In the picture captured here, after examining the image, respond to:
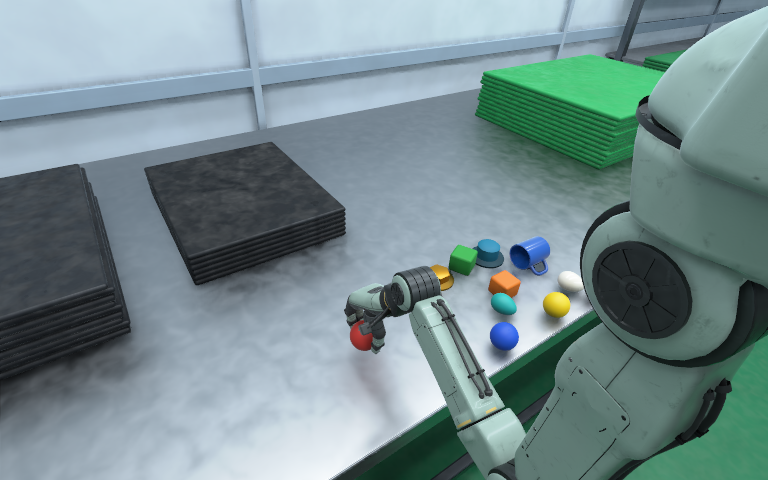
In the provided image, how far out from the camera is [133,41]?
165.8 centimetres

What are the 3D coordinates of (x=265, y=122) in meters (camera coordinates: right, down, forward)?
(-0.590, -0.585, 2.097)

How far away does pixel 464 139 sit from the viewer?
2.077 metres

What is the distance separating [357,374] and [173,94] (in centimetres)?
151.1

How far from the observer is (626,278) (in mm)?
284

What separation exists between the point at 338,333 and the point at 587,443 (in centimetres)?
71.9

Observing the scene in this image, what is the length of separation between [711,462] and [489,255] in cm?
136.3

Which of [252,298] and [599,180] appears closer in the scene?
[252,298]

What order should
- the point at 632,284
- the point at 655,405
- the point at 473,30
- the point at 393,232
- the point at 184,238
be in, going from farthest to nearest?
1. the point at 473,30
2. the point at 393,232
3. the point at 184,238
4. the point at 655,405
5. the point at 632,284

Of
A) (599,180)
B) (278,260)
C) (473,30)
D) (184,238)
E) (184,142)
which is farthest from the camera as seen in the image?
(473,30)

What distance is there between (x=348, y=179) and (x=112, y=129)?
1024mm

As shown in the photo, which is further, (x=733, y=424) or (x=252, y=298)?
(x=733, y=424)

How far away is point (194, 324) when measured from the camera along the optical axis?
1.052 m

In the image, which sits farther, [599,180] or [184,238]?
[599,180]

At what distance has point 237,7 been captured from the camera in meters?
1.803

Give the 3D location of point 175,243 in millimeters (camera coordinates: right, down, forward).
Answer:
(-643, 11, 1299)

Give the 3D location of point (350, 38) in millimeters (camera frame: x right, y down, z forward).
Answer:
(-172, -1035, 2164)

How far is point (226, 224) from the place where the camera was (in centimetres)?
122.4

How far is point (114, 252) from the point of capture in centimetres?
126.7

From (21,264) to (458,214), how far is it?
1.238 meters

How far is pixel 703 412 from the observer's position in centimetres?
31.9

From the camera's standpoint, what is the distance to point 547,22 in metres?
2.924

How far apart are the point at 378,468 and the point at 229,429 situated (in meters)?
0.967
